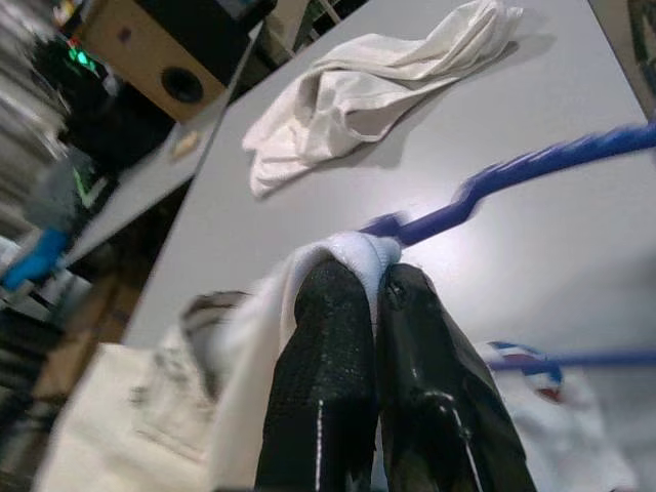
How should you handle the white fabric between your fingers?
Grip firmly and lift slowly
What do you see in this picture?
Black gripper fingers are holding white fabric beside a blue plastic piece, above a pale table with another crumpled white cloth on it.
Checking: how far is the cloth at pixel (337,255) from my camera right now?
0.085 metres
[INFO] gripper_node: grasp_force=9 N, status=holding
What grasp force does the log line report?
The log line reports a grasp force of 9 N.
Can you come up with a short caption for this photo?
Gripper holding white fabric
